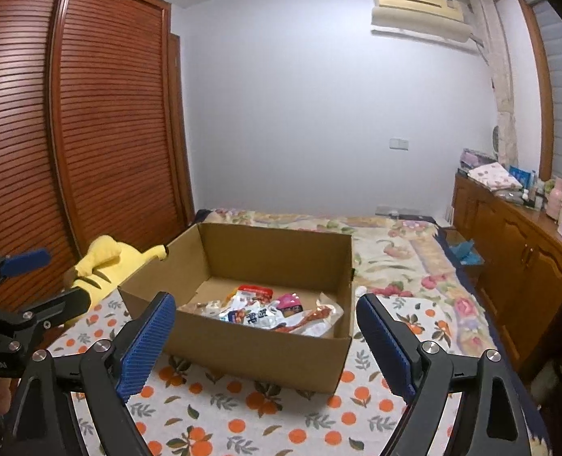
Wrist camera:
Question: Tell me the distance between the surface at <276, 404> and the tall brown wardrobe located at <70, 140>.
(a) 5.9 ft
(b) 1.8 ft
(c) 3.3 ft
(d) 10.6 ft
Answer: c

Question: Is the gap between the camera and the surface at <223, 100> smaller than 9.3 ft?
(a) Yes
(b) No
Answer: a

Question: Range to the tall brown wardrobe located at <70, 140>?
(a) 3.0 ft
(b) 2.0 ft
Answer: b

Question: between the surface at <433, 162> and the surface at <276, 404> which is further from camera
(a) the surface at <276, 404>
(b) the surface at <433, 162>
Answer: b

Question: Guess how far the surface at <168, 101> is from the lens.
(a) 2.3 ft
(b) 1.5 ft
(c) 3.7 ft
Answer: c

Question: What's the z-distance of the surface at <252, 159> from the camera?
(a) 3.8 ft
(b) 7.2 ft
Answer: b

